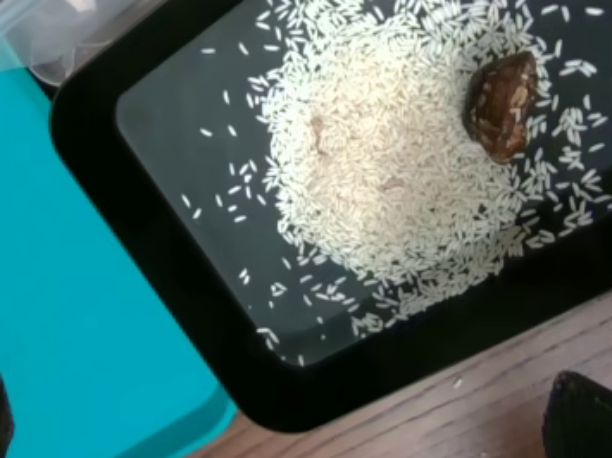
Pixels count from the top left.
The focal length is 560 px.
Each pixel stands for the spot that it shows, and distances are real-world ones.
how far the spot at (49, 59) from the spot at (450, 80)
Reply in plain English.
Best guess: 17.8 centimetres.

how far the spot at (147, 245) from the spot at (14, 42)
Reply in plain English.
Best guess: 10.5 centimetres.

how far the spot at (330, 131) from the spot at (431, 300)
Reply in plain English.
Best guess: 9.4 centimetres.

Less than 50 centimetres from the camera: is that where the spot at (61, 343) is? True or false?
True

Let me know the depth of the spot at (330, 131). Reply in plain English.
Approximately 25.2 centimetres.

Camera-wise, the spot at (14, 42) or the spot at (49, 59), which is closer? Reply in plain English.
The spot at (14, 42) is closer.

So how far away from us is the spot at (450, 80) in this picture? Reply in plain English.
Its depth is about 23.8 centimetres.

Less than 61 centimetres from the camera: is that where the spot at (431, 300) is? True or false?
True

